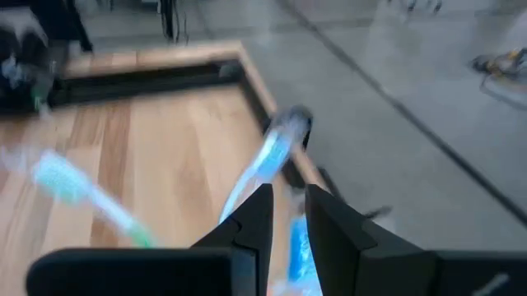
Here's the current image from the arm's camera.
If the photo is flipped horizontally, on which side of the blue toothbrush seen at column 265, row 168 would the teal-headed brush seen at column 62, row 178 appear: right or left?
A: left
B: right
B

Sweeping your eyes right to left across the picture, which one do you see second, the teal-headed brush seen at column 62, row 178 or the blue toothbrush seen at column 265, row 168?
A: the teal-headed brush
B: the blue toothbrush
A

